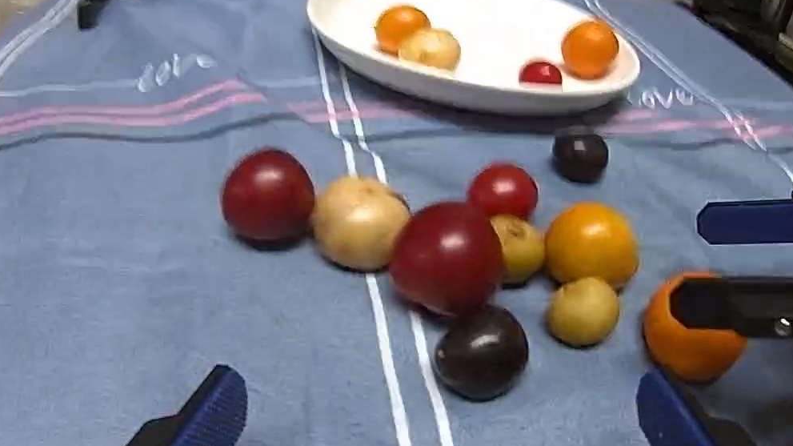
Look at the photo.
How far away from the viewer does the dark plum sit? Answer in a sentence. Its depth is about 150 mm.
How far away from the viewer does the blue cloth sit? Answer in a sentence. Its depth is about 153 mm.
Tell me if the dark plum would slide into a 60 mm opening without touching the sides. yes
